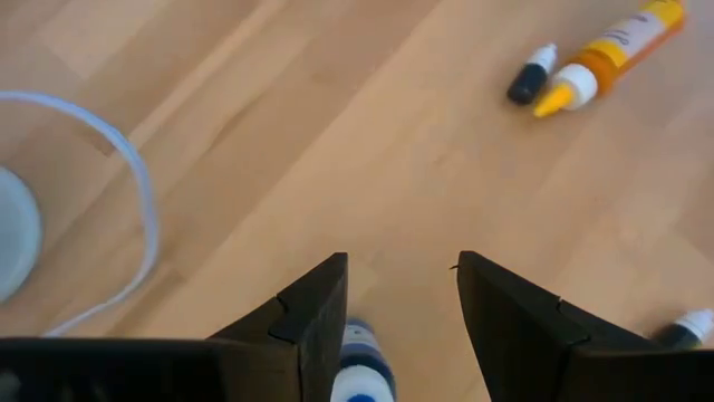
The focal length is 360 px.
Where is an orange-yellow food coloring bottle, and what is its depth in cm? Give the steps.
Position in the image: (586, 78)
Opposite edges: (593, 41), (622, 74)
Apparent span = √((622 - 593)² + (74 - 41)²) = 44 px
Physical span ≈ 3.1 cm
Distance = focal length × physical span / apparent span = 360 × 3.1 / 44 = 25.4 cm
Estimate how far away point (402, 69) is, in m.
0.262
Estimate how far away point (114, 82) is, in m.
0.240
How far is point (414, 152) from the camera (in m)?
0.255
